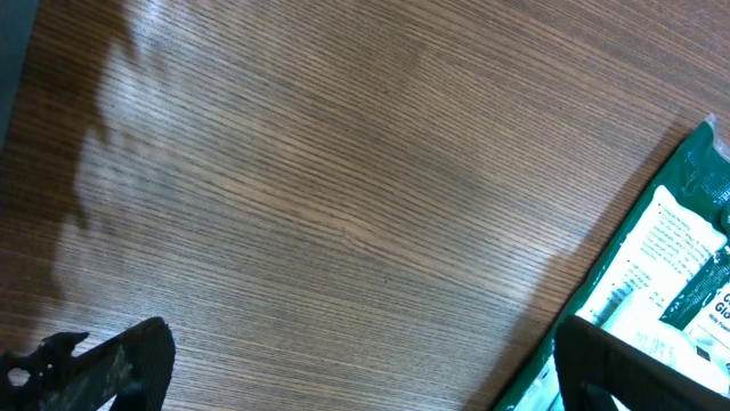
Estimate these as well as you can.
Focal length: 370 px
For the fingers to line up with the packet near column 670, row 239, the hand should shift seventeen centimetres to the right.
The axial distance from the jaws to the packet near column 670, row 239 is ten centimetres.
